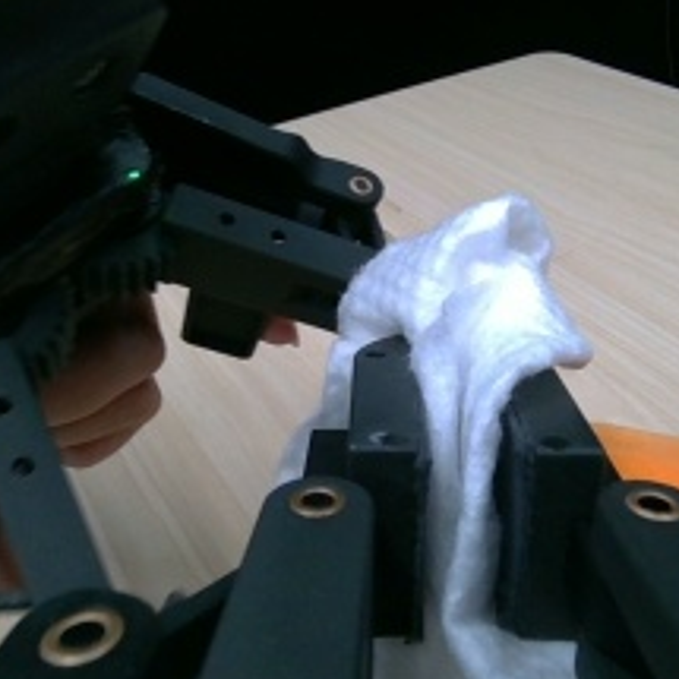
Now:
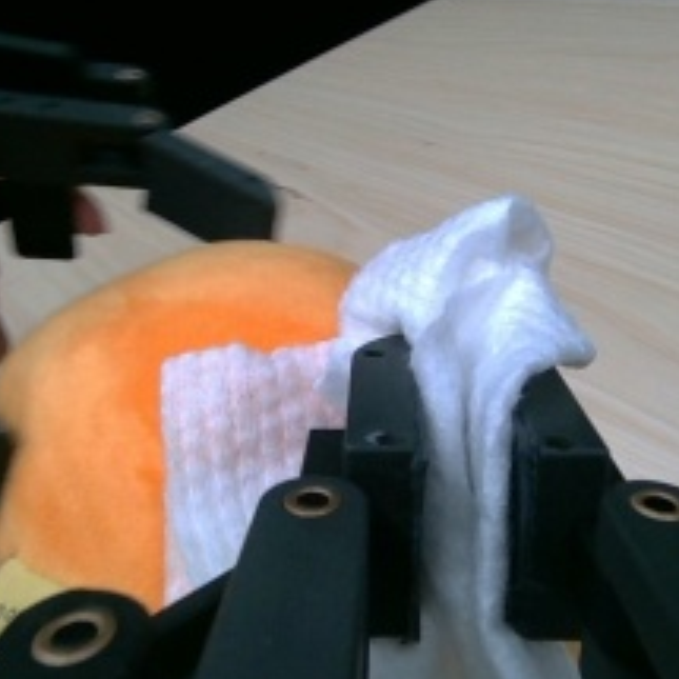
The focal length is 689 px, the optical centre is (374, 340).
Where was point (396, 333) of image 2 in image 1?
moved
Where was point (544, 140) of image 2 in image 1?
[646, 245]
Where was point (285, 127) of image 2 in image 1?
[377, 158]
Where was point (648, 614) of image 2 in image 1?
on the gripper
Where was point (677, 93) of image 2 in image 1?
out of view
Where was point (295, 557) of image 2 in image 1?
on the gripper
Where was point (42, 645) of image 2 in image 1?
on the gripper
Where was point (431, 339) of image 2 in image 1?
moved
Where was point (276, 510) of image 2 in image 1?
on the gripper
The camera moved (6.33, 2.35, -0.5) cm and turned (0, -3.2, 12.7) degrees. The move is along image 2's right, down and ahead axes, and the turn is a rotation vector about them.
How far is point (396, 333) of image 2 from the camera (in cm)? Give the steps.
In image 1: it moved, so can't triangulate
Depth ≈ 10.0 cm
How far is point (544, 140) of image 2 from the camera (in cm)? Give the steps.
In image 1: (646, 245)
Lens distortion: small
With the camera's turn undone = (646, 245) rotated by (0, 3.2, -12.7) degrees = (663, 180)
Disparity in x = 663 − 544 = 119 px
Pixels from centre = 663 − 374 = 289 px
Depth = (focal length × move right − pixels from centre × move ahead) ÷ disparity = (689 × 6.33 − 289 × (-0.5)) ÷ 119 = (4361.37 − (-144.5)) ÷ 119 = 4505.87 ÷ 119 = 37.9 cm
